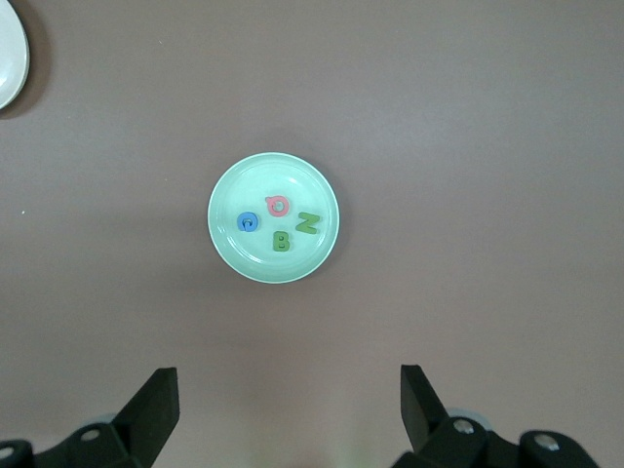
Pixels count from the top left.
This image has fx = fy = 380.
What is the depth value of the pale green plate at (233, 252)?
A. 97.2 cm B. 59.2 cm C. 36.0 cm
B
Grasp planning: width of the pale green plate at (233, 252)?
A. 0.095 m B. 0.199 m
B
